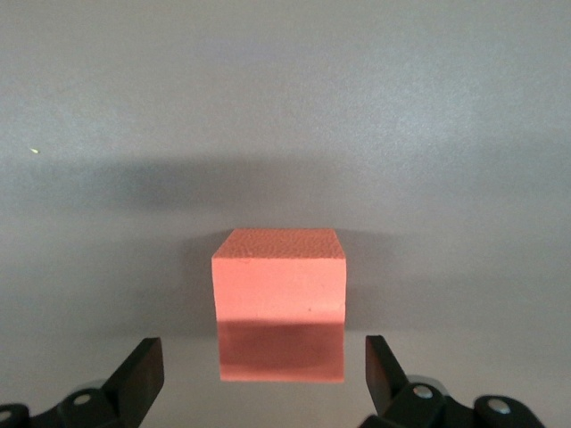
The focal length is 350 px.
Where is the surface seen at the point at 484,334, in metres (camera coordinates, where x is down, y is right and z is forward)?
(0.075, 0.124, 0.215)

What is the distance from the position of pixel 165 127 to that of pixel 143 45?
0.151ft

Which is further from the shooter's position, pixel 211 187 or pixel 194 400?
pixel 194 400

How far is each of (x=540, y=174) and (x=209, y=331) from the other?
0.220 m

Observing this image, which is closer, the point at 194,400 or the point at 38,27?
the point at 38,27

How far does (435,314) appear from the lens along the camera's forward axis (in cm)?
21.4

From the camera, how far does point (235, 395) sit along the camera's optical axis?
228mm

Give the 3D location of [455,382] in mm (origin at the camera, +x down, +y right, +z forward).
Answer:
(109, 109, 222)

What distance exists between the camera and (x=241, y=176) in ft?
0.662

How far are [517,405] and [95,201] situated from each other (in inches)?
8.65

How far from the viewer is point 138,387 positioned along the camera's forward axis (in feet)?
0.410

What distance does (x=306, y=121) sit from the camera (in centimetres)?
19.5

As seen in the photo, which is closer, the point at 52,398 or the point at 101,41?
the point at 101,41

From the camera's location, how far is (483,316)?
213 mm

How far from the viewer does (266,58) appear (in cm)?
18.9

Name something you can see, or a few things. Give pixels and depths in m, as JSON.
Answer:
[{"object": "orange cube", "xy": [278, 304], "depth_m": 0.153}]

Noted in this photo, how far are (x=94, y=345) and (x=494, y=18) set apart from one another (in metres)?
0.307

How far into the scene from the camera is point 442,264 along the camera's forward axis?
0.682 feet
